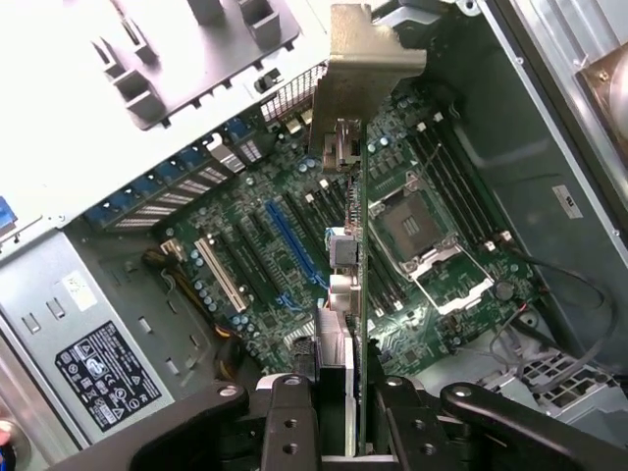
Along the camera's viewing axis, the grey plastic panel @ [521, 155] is 326 millimetres out.
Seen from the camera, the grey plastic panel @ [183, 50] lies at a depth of 414 millimetres.
